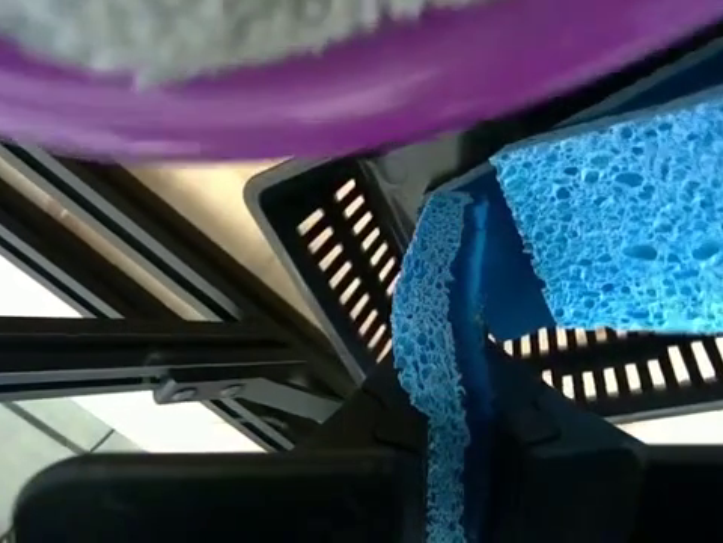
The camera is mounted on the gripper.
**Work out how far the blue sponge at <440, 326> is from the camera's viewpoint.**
approx. 7.8 cm

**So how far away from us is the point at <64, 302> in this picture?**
approx. 25.2 cm

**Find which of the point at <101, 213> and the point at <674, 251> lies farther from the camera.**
the point at <101, 213>

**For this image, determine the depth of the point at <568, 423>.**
approx. 6.2 cm

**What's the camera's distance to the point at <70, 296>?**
approx. 24.9 cm

